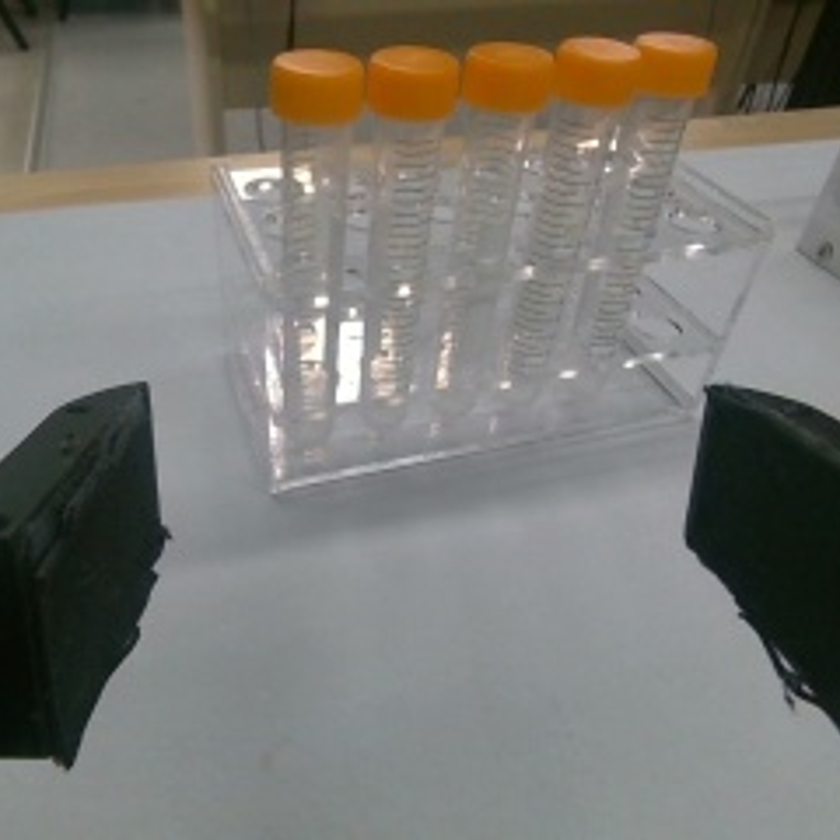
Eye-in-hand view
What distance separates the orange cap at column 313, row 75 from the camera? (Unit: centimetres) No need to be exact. About 16 centimetres
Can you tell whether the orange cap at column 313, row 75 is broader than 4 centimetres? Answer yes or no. No
